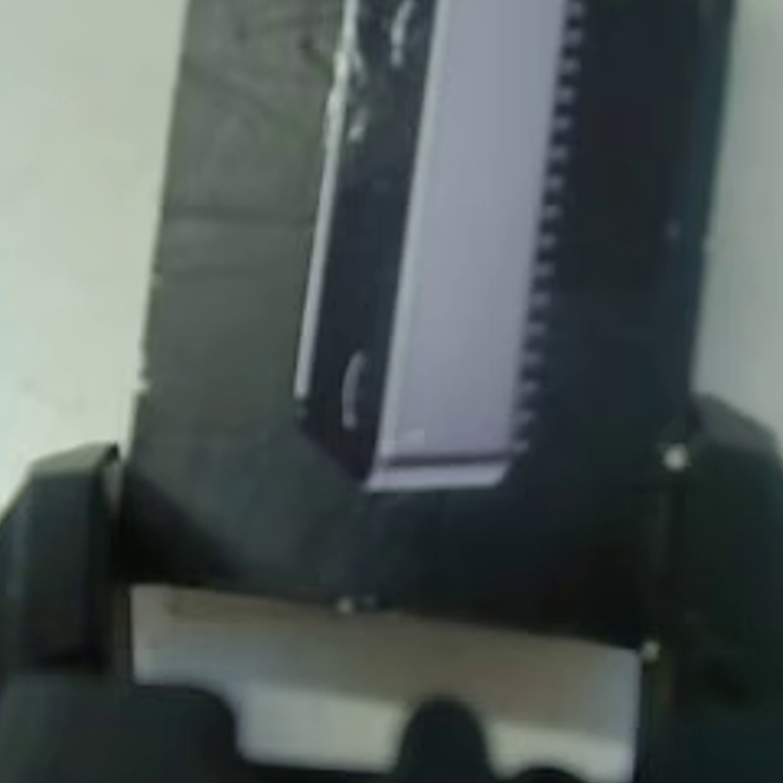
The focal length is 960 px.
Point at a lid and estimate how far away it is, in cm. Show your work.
Pixel: (458, 132)
Endpoints: (174, 124), (708, 195)
Size in pixels = sqrt((708 - 174)^2 + (195 - 124)^2) = 539 px
Real size: about 5.7 cm
Distance = focal length * real size / size in pixels = 960 * 5.7 / 539 = 10.2 cm
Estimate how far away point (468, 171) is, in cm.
9.9
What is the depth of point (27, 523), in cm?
8.9
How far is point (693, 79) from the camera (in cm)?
9.7
